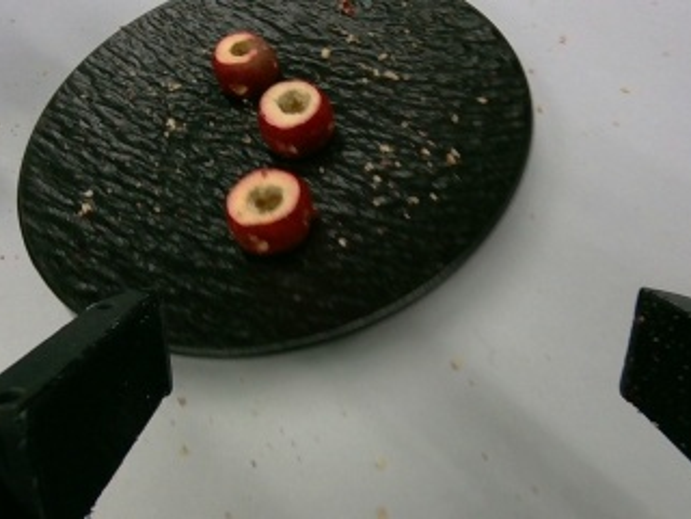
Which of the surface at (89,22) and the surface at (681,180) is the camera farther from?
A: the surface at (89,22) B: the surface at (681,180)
A
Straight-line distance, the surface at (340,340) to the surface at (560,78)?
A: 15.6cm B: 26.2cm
A
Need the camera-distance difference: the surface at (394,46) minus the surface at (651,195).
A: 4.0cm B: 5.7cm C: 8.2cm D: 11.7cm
A
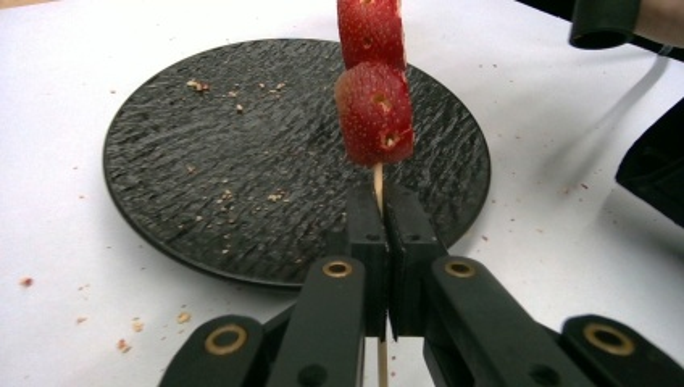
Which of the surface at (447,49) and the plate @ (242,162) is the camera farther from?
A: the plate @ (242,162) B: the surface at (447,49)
B
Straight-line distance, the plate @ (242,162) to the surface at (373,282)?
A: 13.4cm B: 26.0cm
A
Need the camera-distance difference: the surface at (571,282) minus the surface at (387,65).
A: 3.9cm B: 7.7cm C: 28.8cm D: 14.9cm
B
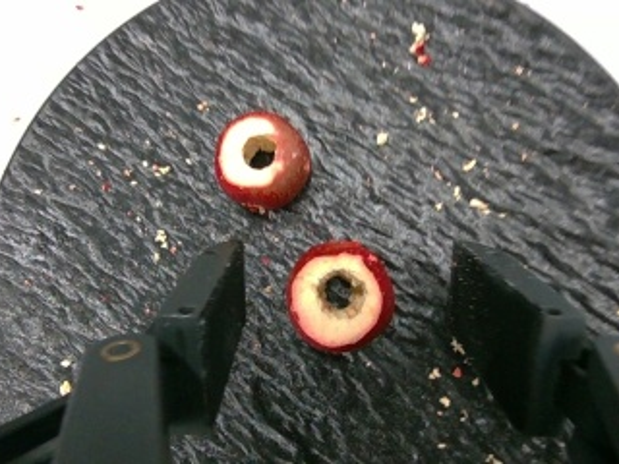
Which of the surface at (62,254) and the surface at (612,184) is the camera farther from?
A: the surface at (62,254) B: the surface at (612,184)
A
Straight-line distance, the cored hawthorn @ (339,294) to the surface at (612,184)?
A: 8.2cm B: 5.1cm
A
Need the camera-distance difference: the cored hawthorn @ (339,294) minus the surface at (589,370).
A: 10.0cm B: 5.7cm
B
